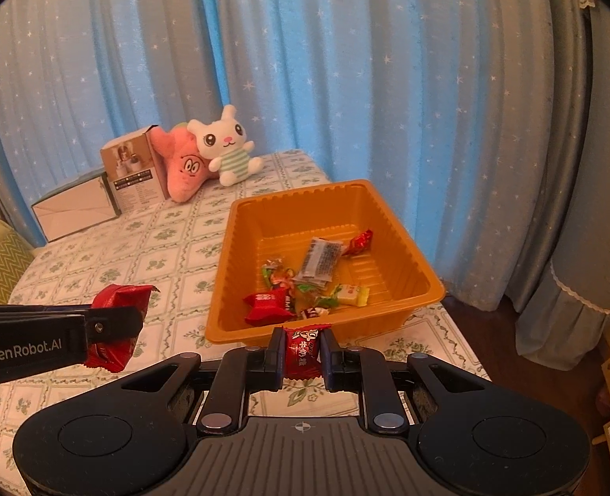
(1) Tell me the distance between the camera and the small red wrapped candy @ (303, 351). In centimeters, please. Reply in plain English.
Solution: I'd say 12.5 cm.
(2) Which is closer to the camera if you compare the orange plastic tray @ (405, 245) and the white box @ (77, 208)? Reply in plain English.
Solution: That would be the orange plastic tray.
(3) which of the spot at (413, 258) and the white rabbit plush @ (228, 145) does the camera see from farther away
Reply in plain English.
Solution: It would be the white rabbit plush @ (228, 145).
(4) Between the spot at (155, 54) and the spot at (510, 195), which is further from where the shot was taken? Reply in plain English.
Solution: The spot at (510, 195) is deeper.
(5) distance camera the printed carton @ (134, 178)
In centimeters, please. Reply in plain English.
Solution: Estimated at 63.2 cm.
(6) Out of the pink plush @ (185, 170) and the spot at (335, 102), which one is the farther away? Reply in plain English.
Solution: That would be the spot at (335, 102).
